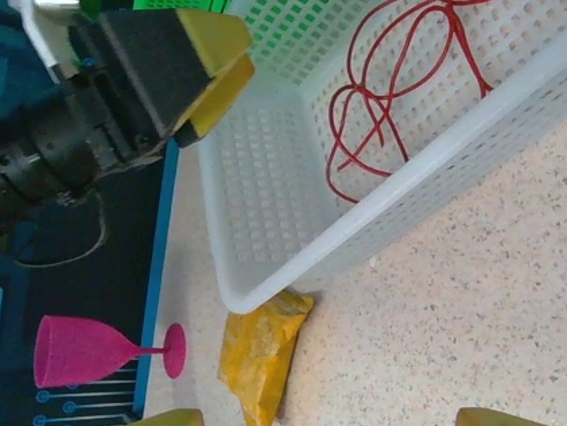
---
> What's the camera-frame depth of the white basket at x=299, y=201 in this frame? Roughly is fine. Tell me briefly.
Estimated at 18 inches.
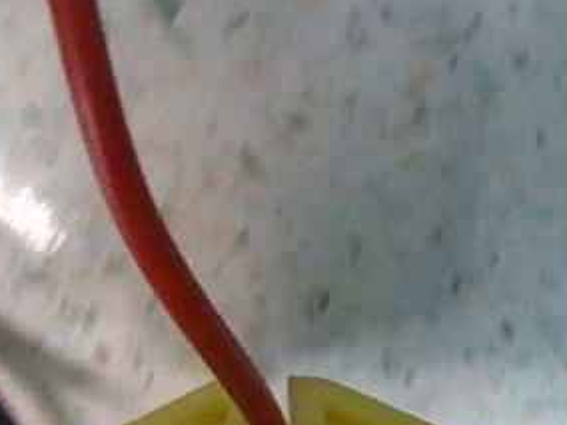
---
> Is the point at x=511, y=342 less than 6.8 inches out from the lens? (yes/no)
yes
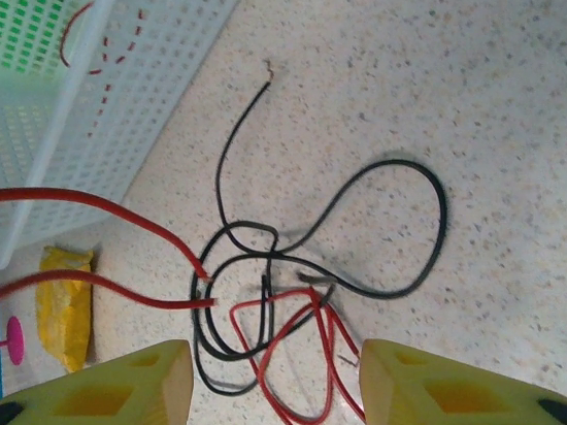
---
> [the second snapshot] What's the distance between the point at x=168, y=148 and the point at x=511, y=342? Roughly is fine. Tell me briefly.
Estimated: 2 inches.
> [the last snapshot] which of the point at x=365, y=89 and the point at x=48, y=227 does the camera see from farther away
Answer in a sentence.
It would be the point at x=48, y=227.
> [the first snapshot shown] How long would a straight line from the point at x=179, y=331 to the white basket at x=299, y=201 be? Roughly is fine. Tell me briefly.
Just about 13 inches.
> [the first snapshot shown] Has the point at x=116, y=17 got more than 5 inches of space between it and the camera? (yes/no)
yes
